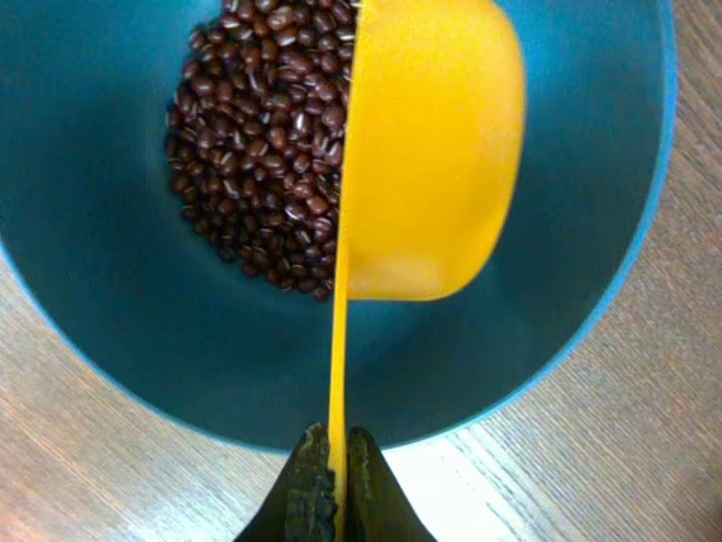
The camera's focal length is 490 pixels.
> Relative to the camera, is the beans @ (260,151) farther off than point (14,282)?
no
> Guess how far the blue bowl @ (63,301) is from the lens. A rough figure will do.
approximately 14 cm
> Is it the case that point (273,35) is closer to the camera than point (38,410)?
yes
> i need the depth for point (18,33)
A rough figure will do.
approximately 13 cm
> how far apart the blue bowl @ (63,301) and the beans @ (260,151)
A rough figure will do.
approximately 8 cm
> How far would I have to move to get from point (38,410) to point (14,282) in a straight line? A rough figure will do.
approximately 8 cm
> Tell me the distance from the camera to point (32,342). A rough figure will do.
approximately 26 cm
